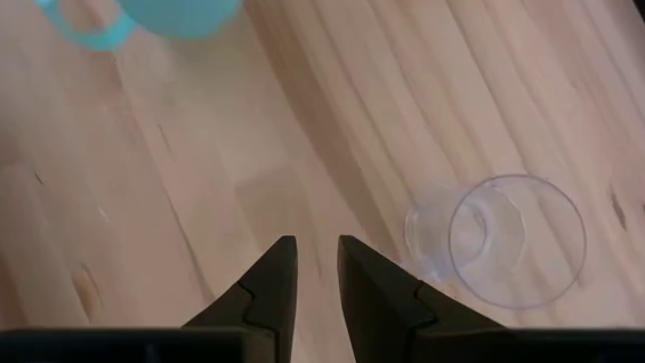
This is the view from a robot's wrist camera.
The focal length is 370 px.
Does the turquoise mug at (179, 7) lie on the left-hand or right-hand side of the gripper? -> left
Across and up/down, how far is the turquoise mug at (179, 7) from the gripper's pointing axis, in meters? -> left by 0.080 m, up by 0.080 m
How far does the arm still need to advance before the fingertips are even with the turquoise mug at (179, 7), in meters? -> roughly 0.165 m
